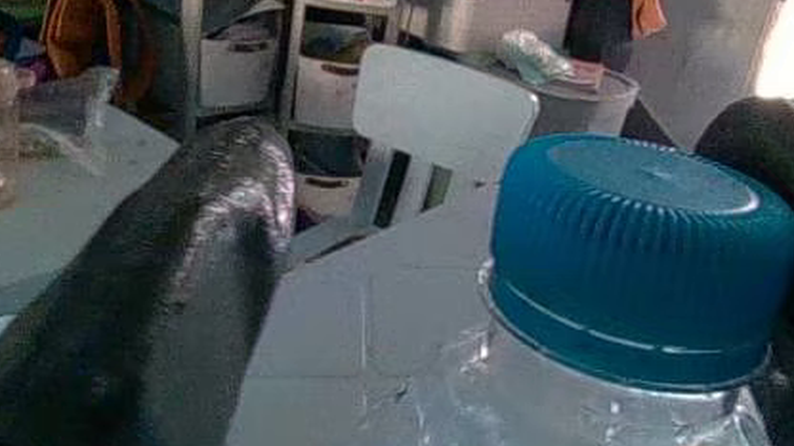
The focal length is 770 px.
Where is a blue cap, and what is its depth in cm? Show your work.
Pixel: (642, 256)
Endpoints: (493, 231), (783, 296)
Size in the image = sqrt((783 - 493)^2 + (296 - 231)^2) = 297 px
Real size ≈ 2.9 cm
Depth = focal length * real size / size in the image = 770 * 2.9 / 297 = 7.5 cm
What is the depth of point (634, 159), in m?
0.082
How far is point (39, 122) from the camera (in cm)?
109.3
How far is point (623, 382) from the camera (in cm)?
7.2
